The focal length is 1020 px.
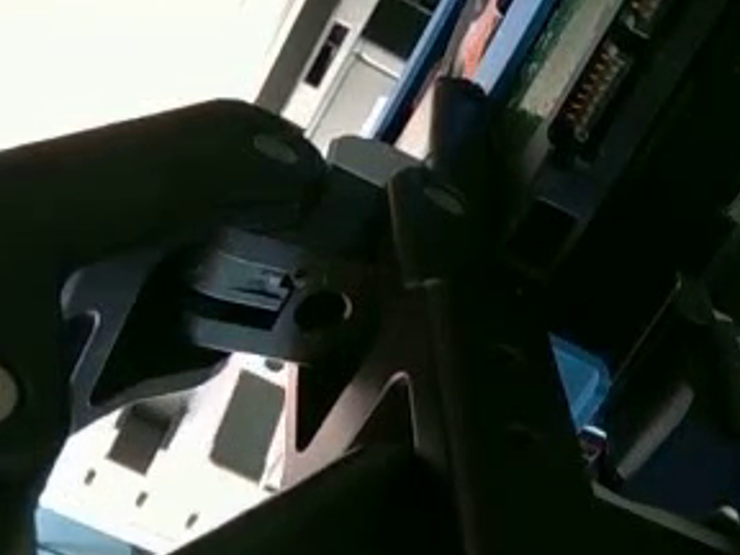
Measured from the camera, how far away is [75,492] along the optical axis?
0.771m

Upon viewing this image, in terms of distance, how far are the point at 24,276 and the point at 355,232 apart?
0.040 meters

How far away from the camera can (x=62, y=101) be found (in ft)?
1.921

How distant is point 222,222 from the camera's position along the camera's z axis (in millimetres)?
103

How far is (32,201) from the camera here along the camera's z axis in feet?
0.303

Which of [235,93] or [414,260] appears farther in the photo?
[235,93]

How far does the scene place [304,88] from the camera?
373mm

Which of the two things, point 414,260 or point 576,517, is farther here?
point 414,260

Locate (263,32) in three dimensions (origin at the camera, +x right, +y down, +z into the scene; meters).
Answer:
(-0.056, -0.130, 0.543)

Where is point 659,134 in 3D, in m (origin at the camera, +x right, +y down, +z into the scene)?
(0.034, -0.017, 0.118)

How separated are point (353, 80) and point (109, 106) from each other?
25.1 centimetres

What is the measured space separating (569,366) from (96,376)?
0.057 metres

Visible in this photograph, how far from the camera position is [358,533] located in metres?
0.079

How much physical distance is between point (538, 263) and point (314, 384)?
0.032 m

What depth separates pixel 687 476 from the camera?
11.3 cm

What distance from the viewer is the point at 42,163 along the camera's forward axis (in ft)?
0.319

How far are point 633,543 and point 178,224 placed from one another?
0.167 ft

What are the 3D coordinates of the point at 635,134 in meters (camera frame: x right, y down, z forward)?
(0.032, -0.017, 0.119)

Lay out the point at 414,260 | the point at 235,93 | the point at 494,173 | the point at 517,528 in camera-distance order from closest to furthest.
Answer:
the point at 517,528
the point at 414,260
the point at 494,173
the point at 235,93

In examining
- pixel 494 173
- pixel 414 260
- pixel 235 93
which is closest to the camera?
pixel 414 260

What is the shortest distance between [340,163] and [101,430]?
65.0 cm

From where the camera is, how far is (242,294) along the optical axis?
0.110 meters

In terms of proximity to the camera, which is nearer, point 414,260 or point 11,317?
point 11,317
